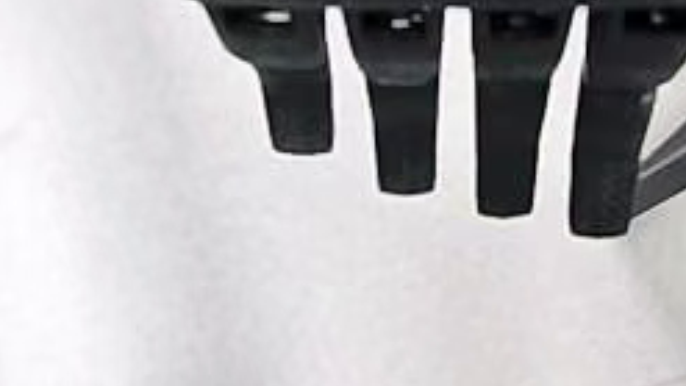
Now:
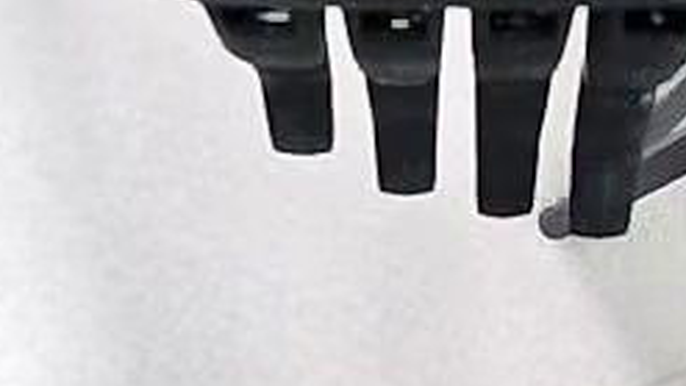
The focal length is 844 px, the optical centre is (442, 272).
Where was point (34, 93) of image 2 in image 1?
[133, 86]
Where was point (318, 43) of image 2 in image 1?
on the gripper
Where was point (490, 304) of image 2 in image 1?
[546, 288]
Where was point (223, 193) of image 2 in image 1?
[300, 179]
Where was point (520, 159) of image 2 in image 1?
on the gripper
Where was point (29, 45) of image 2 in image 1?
[128, 43]
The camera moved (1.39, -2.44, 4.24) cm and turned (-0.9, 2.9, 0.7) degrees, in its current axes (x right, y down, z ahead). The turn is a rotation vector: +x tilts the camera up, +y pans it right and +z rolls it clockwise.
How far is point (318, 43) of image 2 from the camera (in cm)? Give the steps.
Match in image 1: it moves with the camera, so can't triangulate
Estimated depth ≈ 13.6 cm
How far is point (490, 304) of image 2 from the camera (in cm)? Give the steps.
Match in image 1: (546, 288)
Lens distortion: small
With the camera's turn undone = (546, 288) rotated by (0.9, -2.9, -0.7) degrees = (503, 274)
Disparity in y = 274 - 304 = -30 px
Pixels from centre = 274 - 272 = 2 px
Depth = (focal length · move down - pixels from centre · move ahead) / disparity = (844 · (-2.44) - 2 · 4.24) / (-30) = (-2059.36 - 8.48) / (-30) = -2067.84 / (-30) = 68.9 cm
